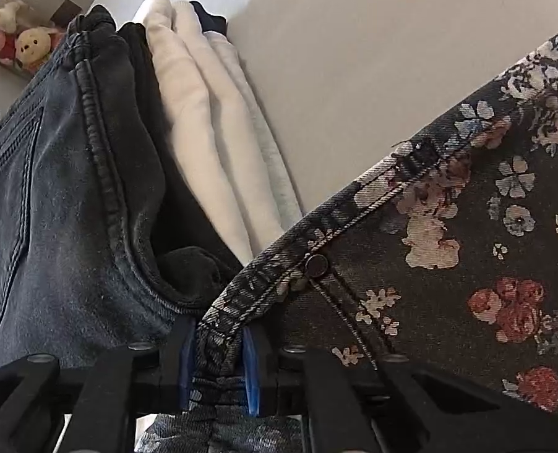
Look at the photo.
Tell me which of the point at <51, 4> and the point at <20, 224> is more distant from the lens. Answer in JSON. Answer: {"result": "point at <51, 4>"}
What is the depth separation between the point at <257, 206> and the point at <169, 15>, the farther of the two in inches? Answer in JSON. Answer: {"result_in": 4.2}
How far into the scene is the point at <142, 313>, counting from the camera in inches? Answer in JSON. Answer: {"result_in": 6.2}
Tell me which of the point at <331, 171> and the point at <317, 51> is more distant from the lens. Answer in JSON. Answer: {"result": "point at <317, 51>"}
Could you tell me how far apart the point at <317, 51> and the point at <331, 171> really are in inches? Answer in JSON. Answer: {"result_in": 4.4}
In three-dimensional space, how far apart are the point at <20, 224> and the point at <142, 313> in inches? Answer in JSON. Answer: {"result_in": 4.1}
